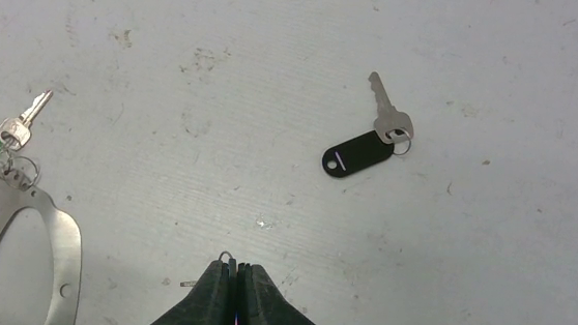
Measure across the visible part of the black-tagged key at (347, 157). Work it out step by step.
Physical size ≈ 4.3 cm
Edges: (323, 168), (384, 142)
Apparent size = √((384 − 323)² + (168 − 142)²) = 66 px
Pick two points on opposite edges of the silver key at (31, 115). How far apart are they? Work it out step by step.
Physical size ≈ 5.1 cm
Edges: (4, 143), (52, 95)
Apparent size = √((52 − 4)² + (143 − 95)²) = 68 px
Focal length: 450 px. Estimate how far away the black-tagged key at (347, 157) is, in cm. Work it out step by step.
Depth = focal length × physical size / apparent size = 450 × 4.3 / 66 = 29.3 cm
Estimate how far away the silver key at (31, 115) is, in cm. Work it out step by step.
Depth = focal length × physical size / apparent size = 450 × 5.1 / 68 = 33.8 cm
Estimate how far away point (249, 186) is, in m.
0.302
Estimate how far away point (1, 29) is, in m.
0.355
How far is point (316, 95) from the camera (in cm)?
30.9
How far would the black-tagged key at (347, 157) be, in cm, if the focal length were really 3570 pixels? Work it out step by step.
Depth = focal length × physical size / apparent size = 3570 × 4.3 / 66 = 232.6 cm
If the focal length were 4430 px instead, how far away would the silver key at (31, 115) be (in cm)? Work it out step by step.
Depth = focal length × physical size / apparent size = 4430 × 5.1 / 68 = 332.2 cm
